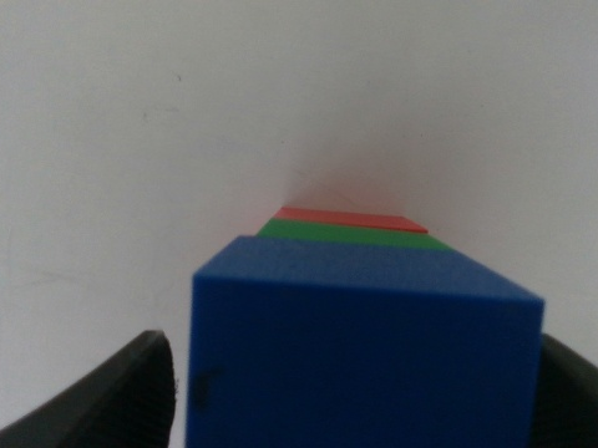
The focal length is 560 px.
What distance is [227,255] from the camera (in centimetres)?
11.7

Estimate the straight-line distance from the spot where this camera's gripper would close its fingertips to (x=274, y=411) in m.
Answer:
0.029

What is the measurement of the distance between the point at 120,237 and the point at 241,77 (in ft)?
0.252

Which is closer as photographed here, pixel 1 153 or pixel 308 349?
pixel 308 349

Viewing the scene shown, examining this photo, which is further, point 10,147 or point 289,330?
point 10,147

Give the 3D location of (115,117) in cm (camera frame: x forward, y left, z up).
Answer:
(21.4, 6.9, 4.0)

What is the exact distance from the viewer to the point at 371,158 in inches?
8.47

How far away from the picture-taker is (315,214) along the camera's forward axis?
0.677 ft

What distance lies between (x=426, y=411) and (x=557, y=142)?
15.8cm

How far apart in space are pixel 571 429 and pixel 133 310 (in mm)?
170

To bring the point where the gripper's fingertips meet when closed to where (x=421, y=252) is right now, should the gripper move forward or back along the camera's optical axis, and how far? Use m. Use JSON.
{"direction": "forward", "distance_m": 0.025}

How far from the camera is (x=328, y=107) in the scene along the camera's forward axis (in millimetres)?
213

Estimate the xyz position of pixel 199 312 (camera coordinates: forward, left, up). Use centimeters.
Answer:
(9.3, 1.6, -1.5)

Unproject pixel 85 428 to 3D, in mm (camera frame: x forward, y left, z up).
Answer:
(80, 30, -29)

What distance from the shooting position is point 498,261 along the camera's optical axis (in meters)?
0.218

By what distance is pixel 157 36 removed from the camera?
0.210 metres

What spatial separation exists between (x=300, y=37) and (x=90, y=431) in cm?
16.5

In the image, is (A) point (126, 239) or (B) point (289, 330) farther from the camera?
(A) point (126, 239)

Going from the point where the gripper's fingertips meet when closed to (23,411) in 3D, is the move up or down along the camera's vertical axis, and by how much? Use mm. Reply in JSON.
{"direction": "down", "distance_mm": 43}

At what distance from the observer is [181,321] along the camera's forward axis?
22.3 cm

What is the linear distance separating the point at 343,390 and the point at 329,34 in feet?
0.503

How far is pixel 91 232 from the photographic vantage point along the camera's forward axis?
219 mm

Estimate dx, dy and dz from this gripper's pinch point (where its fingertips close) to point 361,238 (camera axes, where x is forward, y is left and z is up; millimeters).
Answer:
(42, -9, 27)

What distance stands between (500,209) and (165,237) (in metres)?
0.130

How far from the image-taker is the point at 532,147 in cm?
21.4
